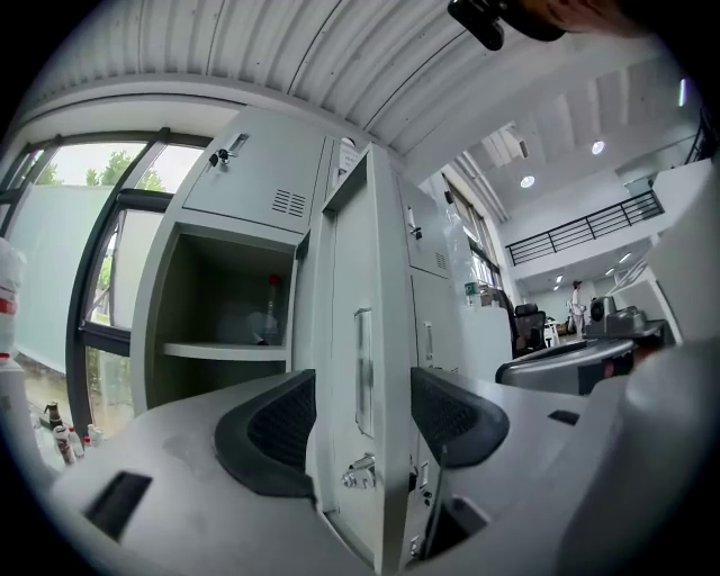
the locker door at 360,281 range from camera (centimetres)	13
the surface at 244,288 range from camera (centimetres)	49
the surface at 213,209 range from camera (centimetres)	24
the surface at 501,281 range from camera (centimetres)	396
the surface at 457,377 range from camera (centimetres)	7
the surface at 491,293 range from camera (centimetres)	185
